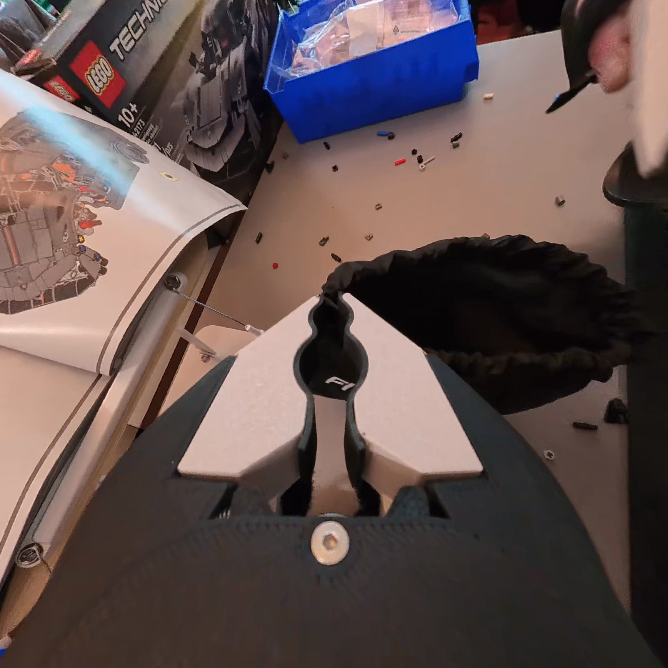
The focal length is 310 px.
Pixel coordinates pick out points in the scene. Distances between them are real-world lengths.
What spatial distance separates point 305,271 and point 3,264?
11.62 inches

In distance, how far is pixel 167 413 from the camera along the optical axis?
0.249 feet

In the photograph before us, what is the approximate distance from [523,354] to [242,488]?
0.131 m

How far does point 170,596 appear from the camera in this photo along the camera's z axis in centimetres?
4.4

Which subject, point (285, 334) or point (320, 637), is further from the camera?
point (285, 334)

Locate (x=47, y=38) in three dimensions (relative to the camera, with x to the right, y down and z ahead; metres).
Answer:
(-0.280, -0.289, 0.296)

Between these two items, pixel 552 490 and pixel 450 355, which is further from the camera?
pixel 450 355

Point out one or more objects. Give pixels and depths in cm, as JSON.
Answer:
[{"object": "lego box", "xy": [171, 59], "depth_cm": 36.1}, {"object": "black cloth bag", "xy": [483, 318], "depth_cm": 16.6}, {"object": "open instruction booklet", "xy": [43, 219], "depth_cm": 19.6}]

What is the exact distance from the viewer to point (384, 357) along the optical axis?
94 millimetres

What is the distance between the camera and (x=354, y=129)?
505 mm

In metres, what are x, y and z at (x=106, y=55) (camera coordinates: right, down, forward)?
(-0.228, -0.279, 0.304)

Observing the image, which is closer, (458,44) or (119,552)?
(119,552)

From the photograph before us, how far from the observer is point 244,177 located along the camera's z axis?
508 mm

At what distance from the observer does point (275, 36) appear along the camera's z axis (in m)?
0.490

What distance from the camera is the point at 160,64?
1.155 feet

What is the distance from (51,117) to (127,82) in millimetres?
140

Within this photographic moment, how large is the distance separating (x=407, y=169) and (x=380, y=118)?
0.119m

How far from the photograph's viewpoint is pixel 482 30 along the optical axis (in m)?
1.323
